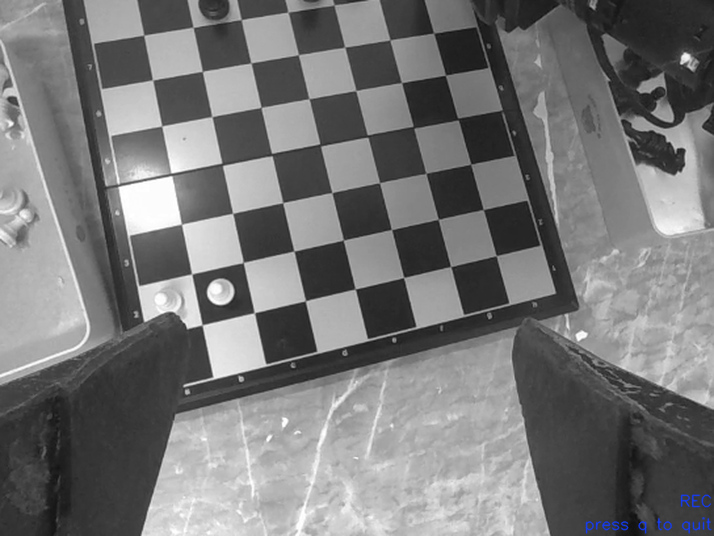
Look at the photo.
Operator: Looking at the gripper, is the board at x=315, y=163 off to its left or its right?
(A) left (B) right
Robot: (A)
